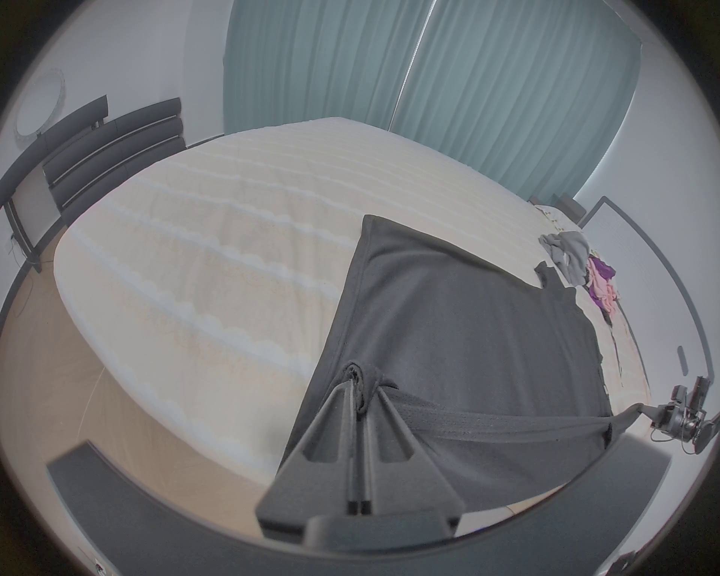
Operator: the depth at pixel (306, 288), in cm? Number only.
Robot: 18.0
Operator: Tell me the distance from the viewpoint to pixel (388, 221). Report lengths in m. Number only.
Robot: 0.254
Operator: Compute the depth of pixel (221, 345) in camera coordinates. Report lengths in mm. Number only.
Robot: 131
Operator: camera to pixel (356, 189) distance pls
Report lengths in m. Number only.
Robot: 0.321
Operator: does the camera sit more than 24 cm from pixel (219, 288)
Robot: no
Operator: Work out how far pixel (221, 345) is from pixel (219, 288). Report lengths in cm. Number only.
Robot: 5.5
